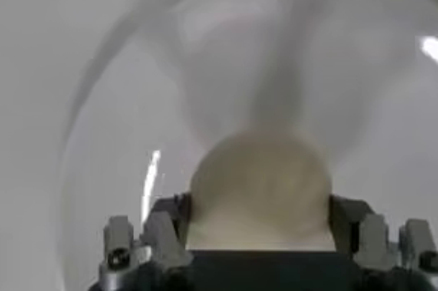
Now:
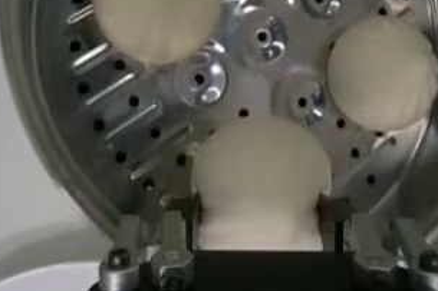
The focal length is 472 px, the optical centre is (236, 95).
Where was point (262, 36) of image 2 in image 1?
out of view
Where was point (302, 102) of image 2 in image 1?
out of view
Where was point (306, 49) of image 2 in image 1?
out of view
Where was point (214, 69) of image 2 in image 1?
out of view
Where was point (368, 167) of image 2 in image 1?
out of view
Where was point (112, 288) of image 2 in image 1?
on the gripper
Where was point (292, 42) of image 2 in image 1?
out of view
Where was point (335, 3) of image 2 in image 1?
out of view
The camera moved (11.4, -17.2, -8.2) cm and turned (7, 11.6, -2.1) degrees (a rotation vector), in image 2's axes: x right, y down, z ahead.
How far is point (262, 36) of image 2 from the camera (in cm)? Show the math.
Match in image 1: out of view, so can't triangulate
Estimated depth ≈ 30.8 cm
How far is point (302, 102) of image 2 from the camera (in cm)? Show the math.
Match in image 1: out of view, so can't triangulate
Estimated depth ≈ 31.5 cm
